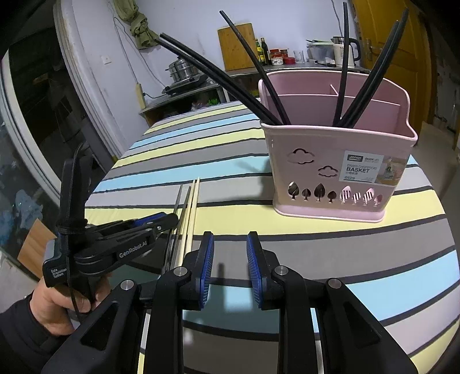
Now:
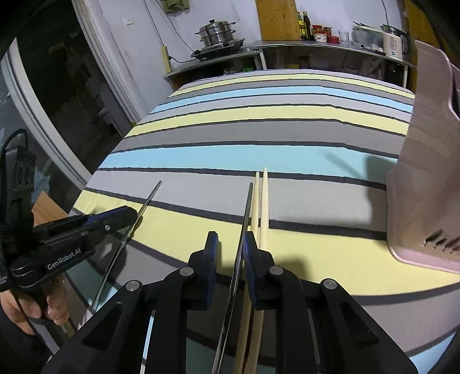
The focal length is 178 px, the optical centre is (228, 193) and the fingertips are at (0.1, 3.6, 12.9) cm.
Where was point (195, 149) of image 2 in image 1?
[161, 172]
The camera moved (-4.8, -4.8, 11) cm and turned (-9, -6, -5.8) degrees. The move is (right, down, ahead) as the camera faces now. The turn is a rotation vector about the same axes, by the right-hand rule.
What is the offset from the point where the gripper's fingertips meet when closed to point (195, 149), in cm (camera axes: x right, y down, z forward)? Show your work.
Match in image 1: (161, 172)
Lens distortion: too large to triangulate
Depth by eye ≈ 22.8 cm
Right of the camera ≈ -4.3 cm
Down from the camera ≈ -5.8 cm
From the fingertips = (right, down, depth) − fingertips = (-4.3, -5.8, 22.8) − (0.1, 3.6, 12.9) = (-4.4, -9.4, 9.9) cm
Would the fingertips close on that exact spot? no
